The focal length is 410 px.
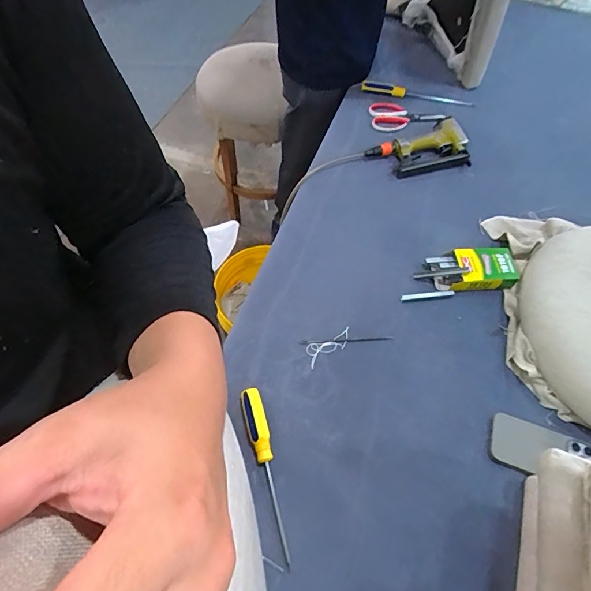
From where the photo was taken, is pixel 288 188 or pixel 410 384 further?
pixel 288 188

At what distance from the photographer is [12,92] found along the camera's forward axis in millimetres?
209

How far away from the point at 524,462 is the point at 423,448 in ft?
0.484

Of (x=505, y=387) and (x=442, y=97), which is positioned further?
(x=442, y=97)

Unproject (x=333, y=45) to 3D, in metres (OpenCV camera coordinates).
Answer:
(0.101, -0.658, 1.071)

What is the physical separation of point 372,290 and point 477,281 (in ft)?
0.637

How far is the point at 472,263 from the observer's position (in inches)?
30.89

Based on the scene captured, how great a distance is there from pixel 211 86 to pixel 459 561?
4.958 ft

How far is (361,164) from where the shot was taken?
3.211 ft

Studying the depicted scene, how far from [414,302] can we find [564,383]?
0.895ft

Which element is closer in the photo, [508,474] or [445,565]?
[445,565]

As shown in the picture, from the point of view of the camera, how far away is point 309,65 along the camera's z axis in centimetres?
110.1

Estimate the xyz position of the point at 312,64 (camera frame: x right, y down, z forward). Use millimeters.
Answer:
(46, -624, 1100)

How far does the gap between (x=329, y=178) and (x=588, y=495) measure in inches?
29.23

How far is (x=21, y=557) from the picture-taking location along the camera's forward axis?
0.131 meters

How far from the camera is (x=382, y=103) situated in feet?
3.490

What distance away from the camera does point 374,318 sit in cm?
75.9

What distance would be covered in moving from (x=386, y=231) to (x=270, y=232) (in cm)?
99.5

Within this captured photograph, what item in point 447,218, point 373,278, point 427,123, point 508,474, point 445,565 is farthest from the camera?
point 427,123

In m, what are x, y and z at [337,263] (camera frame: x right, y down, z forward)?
(0.083, -0.064, 0.809)

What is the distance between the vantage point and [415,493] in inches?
23.83

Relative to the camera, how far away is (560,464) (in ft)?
1.717

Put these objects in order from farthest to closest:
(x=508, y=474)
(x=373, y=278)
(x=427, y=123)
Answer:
(x=427, y=123)
(x=373, y=278)
(x=508, y=474)
